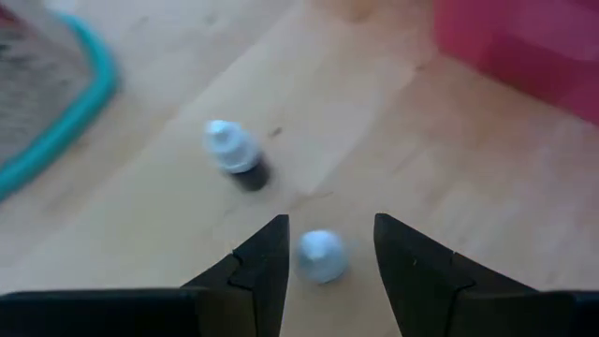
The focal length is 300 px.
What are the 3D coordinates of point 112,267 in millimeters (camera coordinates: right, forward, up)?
(-92, 147, -47)

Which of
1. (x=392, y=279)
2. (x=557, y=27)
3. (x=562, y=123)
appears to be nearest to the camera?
(x=392, y=279)

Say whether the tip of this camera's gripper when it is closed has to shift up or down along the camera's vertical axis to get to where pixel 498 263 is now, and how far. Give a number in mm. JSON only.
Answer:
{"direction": "down", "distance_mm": 19}

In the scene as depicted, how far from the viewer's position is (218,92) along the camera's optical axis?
0.177 m

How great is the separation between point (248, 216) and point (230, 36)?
11.8cm

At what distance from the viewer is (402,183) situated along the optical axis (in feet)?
0.465

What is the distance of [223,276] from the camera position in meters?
0.063

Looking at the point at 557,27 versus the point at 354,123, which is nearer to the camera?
the point at 557,27

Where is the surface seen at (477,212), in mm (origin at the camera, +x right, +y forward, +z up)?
(77, 132, -18)

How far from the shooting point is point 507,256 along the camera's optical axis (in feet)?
0.408

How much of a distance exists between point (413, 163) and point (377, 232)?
0.187ft

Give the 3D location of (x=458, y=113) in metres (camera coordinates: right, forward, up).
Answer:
(0.078, 0.150, 0.029)

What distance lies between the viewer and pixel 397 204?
0.139 m

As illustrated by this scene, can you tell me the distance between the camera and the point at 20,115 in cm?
16.5

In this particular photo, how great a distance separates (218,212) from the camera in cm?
14.9

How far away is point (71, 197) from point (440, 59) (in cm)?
21.5

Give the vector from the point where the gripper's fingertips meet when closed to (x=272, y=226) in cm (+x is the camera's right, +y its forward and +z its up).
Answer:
(-1.9, -1.7, 0.2)

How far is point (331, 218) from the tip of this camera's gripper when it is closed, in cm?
3.1

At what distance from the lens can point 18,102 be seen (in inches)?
6.37

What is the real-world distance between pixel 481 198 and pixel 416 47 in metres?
0.090

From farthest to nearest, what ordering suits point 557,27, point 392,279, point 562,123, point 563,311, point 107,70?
point 107,70
point 562,123
point 557,27
point 392,279
point 563,311

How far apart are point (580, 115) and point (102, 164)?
0.244 m

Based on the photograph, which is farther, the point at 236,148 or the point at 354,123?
the point at 354,123

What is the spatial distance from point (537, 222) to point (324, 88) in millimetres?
118

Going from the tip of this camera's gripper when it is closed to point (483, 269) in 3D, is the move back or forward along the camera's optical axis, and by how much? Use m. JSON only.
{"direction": "back", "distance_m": 0.044}

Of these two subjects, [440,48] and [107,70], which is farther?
[107,70]

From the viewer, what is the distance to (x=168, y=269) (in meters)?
0.142
